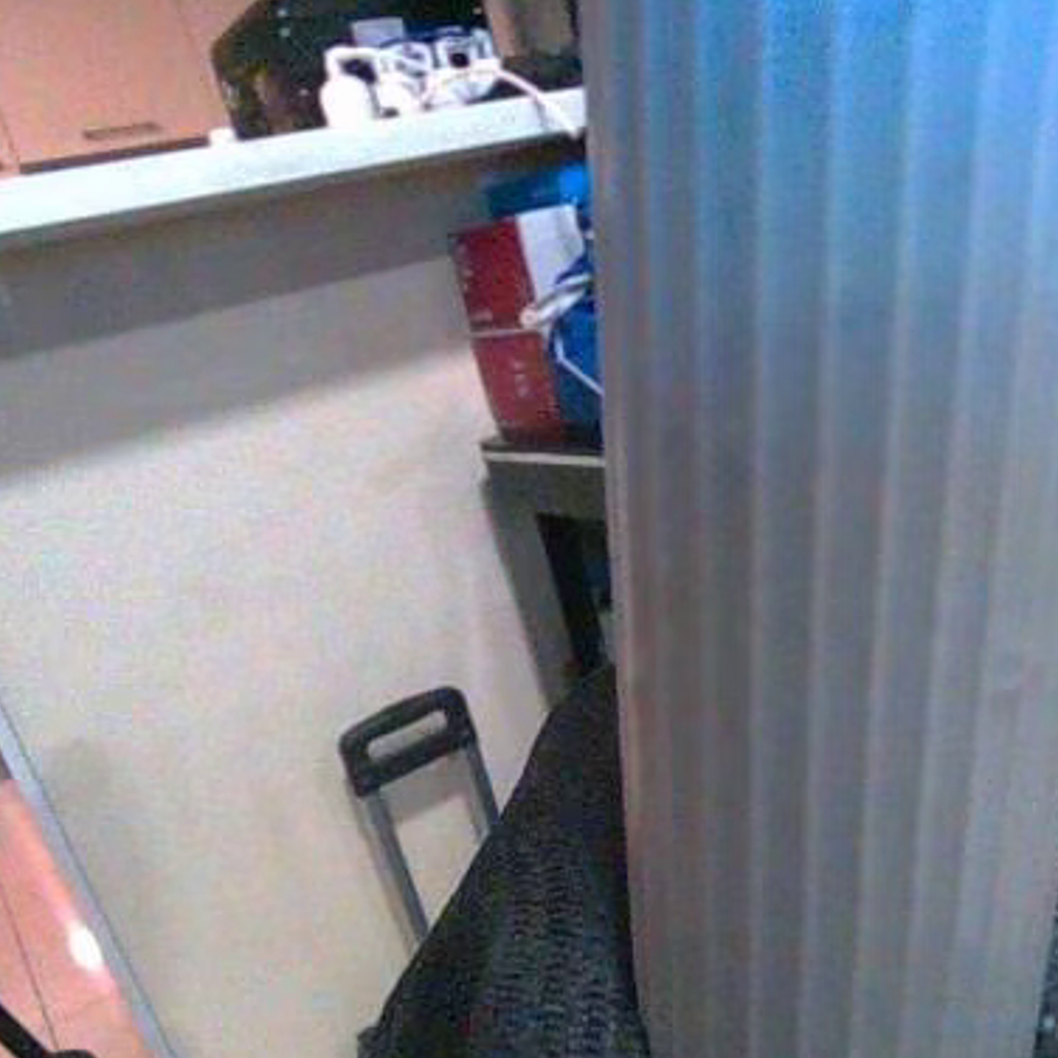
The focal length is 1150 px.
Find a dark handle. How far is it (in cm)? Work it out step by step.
Pixel: (370, 772)
Endpoints: (345, 765), (468, 710)
Span in the image = sqrt((468 - 345)^2 + (765 - 710)^2) = 135 px
Actual span: about 14.2 cm
Distance = focal length * actual span / span in the image = 1150 * 14.2 / 135 = 121.0 cm
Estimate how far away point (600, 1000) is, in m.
0.060
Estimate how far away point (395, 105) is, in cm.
132.2
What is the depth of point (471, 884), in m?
0.070
